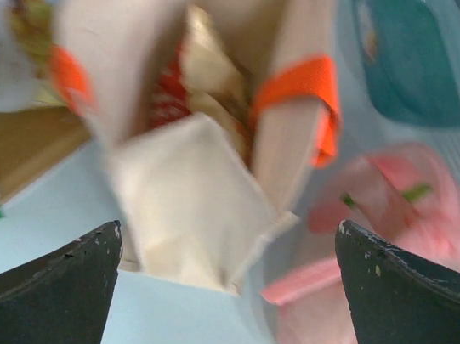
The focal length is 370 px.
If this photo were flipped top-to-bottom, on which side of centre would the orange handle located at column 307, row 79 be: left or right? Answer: right
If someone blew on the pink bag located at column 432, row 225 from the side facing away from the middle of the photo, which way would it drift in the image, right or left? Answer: left
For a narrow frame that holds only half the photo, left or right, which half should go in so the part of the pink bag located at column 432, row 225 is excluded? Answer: left
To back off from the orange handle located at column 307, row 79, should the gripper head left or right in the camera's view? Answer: left
